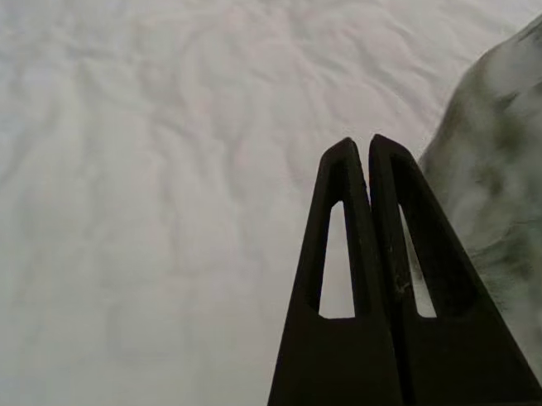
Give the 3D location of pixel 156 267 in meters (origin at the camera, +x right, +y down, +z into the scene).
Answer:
(-0.100, 0.056, 0.485)

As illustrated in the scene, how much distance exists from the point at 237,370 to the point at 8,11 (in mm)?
474

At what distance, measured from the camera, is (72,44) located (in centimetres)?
59.7

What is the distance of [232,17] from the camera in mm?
630

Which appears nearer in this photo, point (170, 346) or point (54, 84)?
point (170, 346)

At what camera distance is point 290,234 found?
0.508m

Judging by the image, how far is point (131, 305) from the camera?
0.469 meters

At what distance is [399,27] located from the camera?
0.629 m

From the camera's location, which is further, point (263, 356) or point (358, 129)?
point (358, 129)

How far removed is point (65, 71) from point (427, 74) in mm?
400

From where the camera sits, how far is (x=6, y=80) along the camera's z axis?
0.568 m

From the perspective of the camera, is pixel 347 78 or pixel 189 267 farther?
pixel 347 78

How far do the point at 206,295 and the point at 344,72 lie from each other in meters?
0.299

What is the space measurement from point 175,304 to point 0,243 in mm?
164

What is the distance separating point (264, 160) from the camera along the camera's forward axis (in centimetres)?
54.3

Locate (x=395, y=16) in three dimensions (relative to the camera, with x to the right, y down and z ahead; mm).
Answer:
(155, -231, 637)

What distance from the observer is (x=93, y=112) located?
55.7 cm

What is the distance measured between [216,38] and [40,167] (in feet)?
0.779

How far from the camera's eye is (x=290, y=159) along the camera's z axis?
0.545 metres

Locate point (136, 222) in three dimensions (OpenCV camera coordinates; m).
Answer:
(-0.123, 0.017, 0.504)

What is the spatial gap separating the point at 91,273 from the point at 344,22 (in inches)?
15.84
